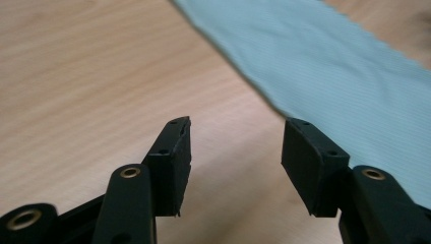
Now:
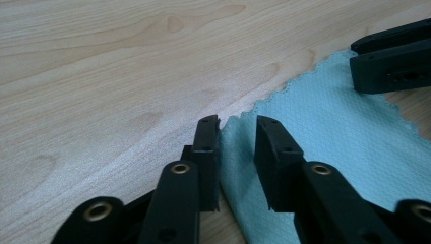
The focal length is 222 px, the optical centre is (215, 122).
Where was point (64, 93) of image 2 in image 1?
out of view
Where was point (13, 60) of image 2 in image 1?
out of view
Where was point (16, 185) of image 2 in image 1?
[76, 9]
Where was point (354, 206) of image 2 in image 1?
on the gripper
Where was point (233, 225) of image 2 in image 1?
[186, 21]
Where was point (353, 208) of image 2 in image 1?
on the gripper
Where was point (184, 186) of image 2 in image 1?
on the gripper
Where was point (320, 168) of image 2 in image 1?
on the gripper
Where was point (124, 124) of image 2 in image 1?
out of view
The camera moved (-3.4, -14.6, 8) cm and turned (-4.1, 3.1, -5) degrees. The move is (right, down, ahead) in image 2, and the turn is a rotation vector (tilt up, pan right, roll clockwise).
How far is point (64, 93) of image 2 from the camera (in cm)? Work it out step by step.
In image 1: out of view, so can't triangulate
Depth by eye ≈ 11.5 cm
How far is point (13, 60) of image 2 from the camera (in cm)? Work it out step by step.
In image 1: out of view, so can't triangulate
Depth by eye ≈ 11.9 cm
